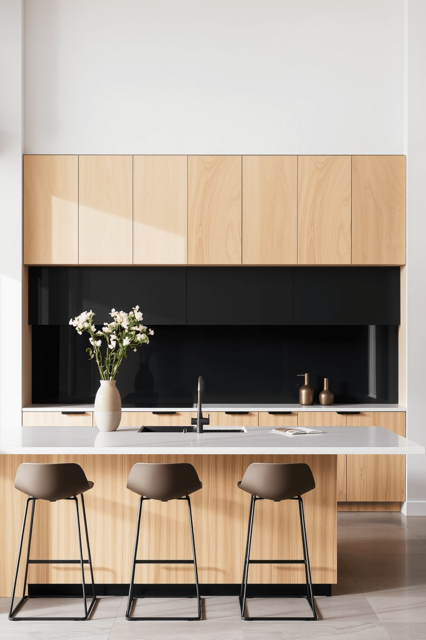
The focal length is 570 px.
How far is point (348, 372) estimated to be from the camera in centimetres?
536

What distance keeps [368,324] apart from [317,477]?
2067mm

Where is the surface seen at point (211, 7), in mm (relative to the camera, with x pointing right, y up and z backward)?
(-17, 2699, -4945)

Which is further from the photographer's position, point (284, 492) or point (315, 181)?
point (315, 181)

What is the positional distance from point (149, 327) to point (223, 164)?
1.60 m

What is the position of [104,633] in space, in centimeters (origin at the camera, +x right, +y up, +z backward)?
(-53, -152, -277)

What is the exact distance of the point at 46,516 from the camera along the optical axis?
125 inches

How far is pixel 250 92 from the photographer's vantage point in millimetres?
4941

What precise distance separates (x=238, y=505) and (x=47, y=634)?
1141 mm

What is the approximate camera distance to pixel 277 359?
539 cm

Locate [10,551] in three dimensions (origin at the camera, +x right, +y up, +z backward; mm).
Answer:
(-1114, -1272, -3146)

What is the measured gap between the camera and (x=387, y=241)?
482cm

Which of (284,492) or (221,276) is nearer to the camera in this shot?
(284,492)

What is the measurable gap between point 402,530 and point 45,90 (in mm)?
4639

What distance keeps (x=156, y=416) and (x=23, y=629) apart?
7.04ft

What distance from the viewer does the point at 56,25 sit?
16.3 feet

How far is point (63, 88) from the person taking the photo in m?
4.95

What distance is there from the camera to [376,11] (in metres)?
4.95

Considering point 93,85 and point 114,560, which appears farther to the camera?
point 93,85

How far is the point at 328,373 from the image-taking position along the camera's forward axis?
5355 millimetres

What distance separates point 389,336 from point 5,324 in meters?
3.38
